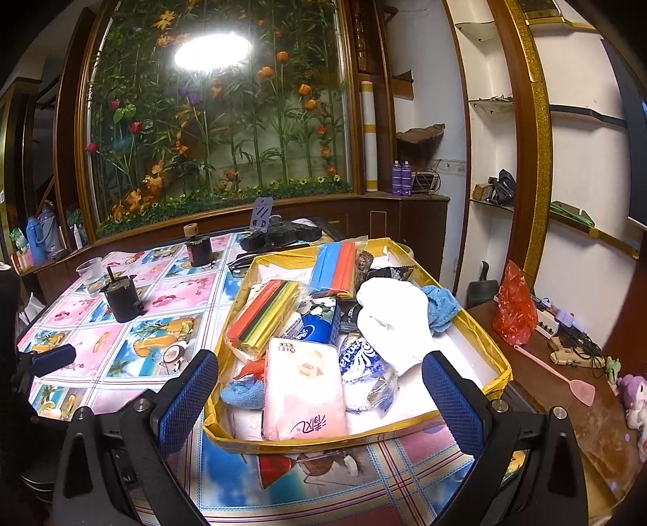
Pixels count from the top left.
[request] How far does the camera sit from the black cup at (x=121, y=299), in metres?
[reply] Looks like 0.301 metres.
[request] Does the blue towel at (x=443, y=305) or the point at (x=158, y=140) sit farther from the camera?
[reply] The point at (x=158, y=140), I'd say.
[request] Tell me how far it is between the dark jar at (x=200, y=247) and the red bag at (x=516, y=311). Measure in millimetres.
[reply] Just about 1087 millimetres.
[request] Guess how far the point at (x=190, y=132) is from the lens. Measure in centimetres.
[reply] Roughly 112.5 centimetres from the viewpoint.
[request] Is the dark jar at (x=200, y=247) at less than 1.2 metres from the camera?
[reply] Yes
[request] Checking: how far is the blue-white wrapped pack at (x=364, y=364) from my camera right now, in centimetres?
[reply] Depth: 19.1 centimetres.
